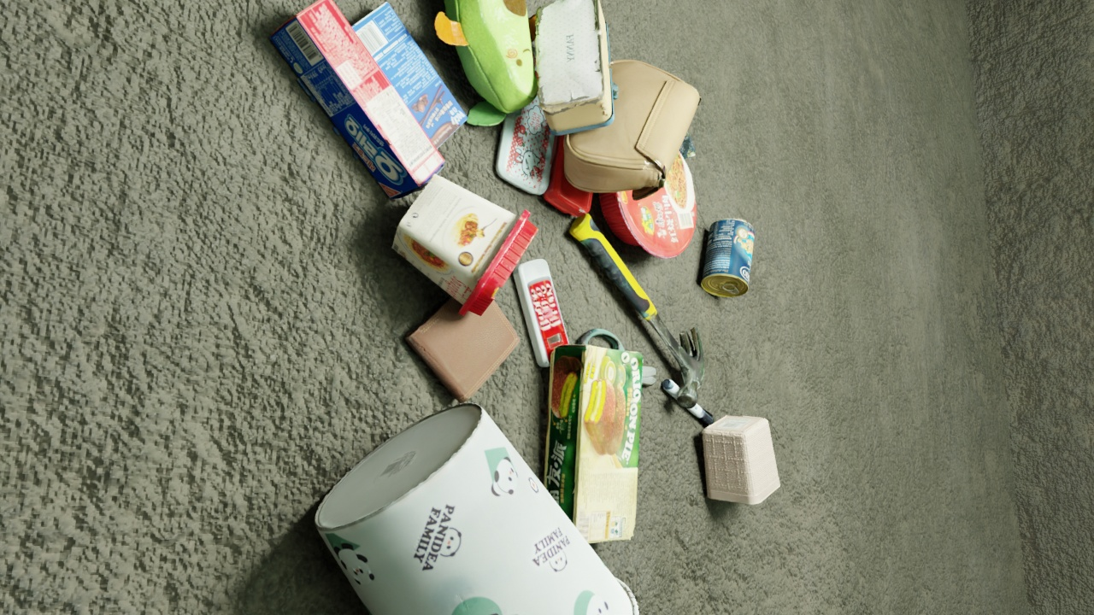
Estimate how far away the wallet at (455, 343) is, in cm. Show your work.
Opposite edges: (433, 372), (502, 311)
True size parallel to the image plane ≈ 10.6 cm
Size in the image = √((502 − 433)² + (372 − 311)²) = 92 px
Focal length ≈ 780 px
Depth = focal length × true size ÷ size in the image = 780 × 10.6 ÷ 92 = 89.9 cm
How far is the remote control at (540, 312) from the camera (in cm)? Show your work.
Opposite edges: (520, 264), (549, 365)
True size parallel to the image plane ≈ 13.5 cm
Size in the image = √((549 − 520)² + (365 − 264)²) = 105 px
Depth = focal length × true size ÷ size in the image = 780 × 13.5 ÷ 105 = 100.3 cm
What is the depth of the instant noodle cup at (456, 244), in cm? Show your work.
Opposite edges: (528, 213), (459, 313)
True size parallel to the image plane ≈ 13.1 cm
Size in the image = √((528 − 459)² + (313 − 213)²) = 121 px
Depth = focal length × true size ÷ size in the image = 780 × 13.1 ÷ 121 = 84.4 cm
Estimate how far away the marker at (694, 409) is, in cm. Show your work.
Opposite edges: (662, 380), (711, 424)
True size parallel to the image plane ≈ 10.1 cm
Size in the image = √((711 − 662)² + (424 − 380)²) = 66 px
Depth = focal length × true size ÷ size in the image = 780 × 10.1 ÷ 66 = 119.4 cm
